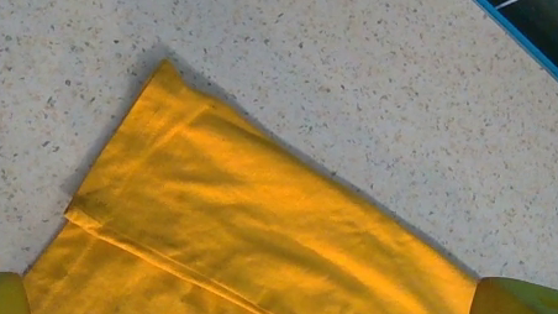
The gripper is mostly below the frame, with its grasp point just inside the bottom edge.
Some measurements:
Input: How much left-right adjustment before the fingers are lined up with the t-shirt seen at (217, 251) in mm? No need to be exact. Leave out the unit. Use signs: + is right.
Output: -19
Input: how much further forward from the gripper tips to the t-shirt seen at (217, 251)
(Unit: mm) No need to be exact. Leave out the unit.
Output: 169
